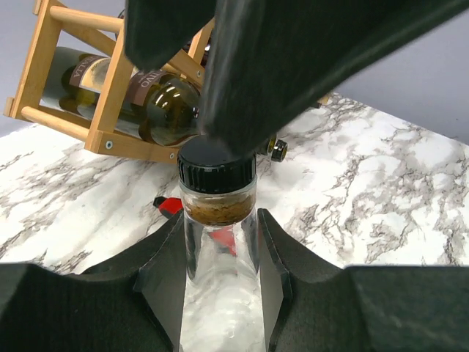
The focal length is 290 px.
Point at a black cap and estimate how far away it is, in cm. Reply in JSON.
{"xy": [209, 170], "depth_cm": 9.3}
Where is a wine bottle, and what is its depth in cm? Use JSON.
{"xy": [160, 105], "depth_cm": 27.4}
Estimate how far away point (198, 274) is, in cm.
12.8
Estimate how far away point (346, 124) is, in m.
0.54
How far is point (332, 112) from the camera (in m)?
0.57
